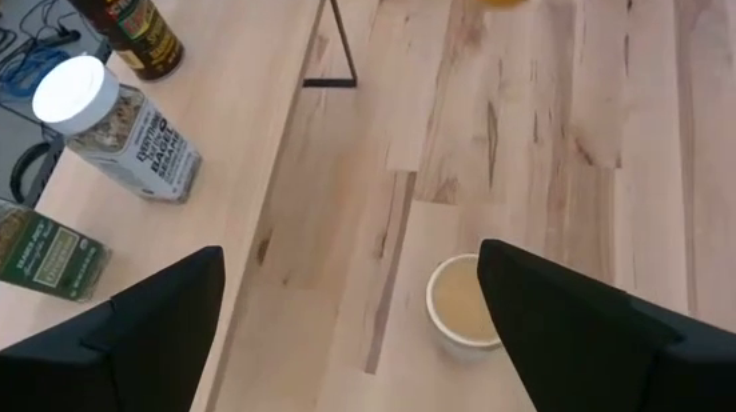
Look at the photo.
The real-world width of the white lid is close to 4 centimetres.
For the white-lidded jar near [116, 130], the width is 5 centimetres.
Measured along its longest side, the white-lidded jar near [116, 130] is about 11 centimetres.
